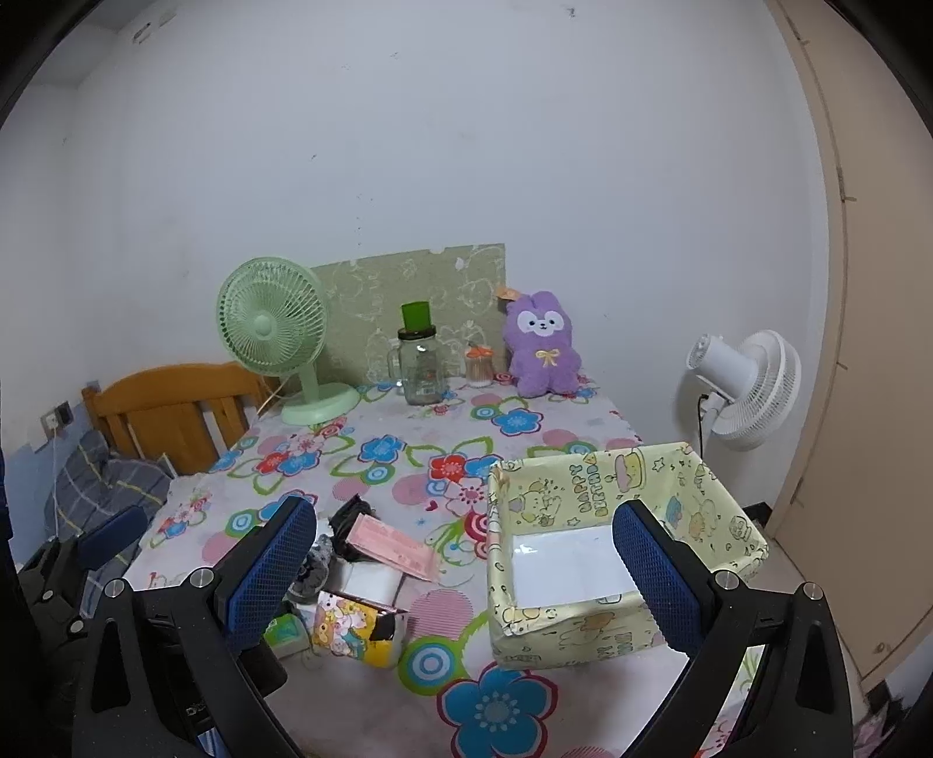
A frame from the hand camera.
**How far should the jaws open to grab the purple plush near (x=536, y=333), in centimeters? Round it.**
12 centimeters

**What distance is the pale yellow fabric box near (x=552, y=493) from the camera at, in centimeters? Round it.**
31 centimeters

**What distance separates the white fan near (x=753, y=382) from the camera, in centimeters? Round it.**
59 centimeters

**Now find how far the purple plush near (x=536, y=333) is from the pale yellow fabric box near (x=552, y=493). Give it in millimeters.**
408 millimeters

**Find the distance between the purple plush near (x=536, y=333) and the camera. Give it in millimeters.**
657 millimeters

